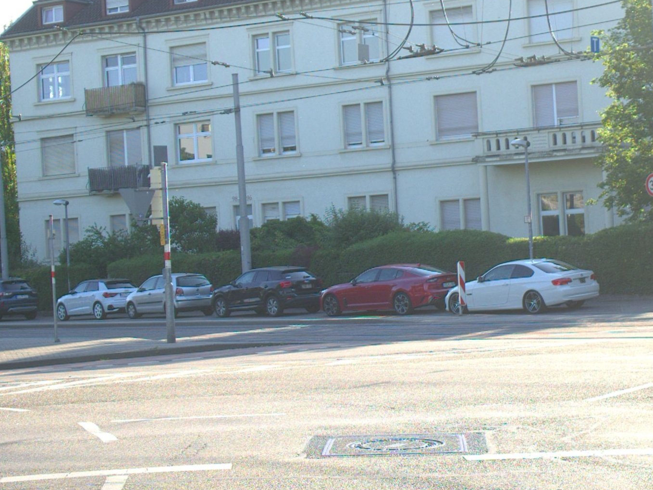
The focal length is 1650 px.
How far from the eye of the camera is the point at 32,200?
79.9m

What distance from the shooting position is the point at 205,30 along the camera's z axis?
74636 millimetres

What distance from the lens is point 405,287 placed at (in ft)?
153

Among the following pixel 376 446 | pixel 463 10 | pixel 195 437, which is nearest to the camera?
pixel 376 446

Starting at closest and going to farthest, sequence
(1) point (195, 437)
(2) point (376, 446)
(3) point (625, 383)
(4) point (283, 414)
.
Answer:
(2) point (376, 446) → (1) point (195, 437) → (4) point (283, 414) → (3) point (625, 383)

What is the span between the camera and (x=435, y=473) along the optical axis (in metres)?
10.5

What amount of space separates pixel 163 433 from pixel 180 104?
62800 millimetres

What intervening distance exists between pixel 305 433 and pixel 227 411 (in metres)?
2.12

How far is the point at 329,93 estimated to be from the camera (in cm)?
7136

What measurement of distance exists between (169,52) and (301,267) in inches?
1059

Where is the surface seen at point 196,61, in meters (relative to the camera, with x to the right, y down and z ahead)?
(-5.93, -8.29, 75.24)

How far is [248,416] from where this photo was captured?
14.5 metres

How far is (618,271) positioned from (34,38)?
4260 centimetres

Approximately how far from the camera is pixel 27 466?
11822 millimetres

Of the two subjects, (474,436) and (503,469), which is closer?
(503,469)

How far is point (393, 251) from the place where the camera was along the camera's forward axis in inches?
2029

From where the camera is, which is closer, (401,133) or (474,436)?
(474,436)

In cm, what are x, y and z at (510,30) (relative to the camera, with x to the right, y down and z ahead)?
(747, -869, 6682)

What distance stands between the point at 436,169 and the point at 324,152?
18.2ft

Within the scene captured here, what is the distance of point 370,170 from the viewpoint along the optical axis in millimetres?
70312

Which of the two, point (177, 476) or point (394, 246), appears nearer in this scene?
point (177, 476)

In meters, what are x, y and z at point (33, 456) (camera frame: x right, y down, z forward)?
(-2.19, 1.57, 12.41)

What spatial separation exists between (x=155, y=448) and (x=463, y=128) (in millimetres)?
56774
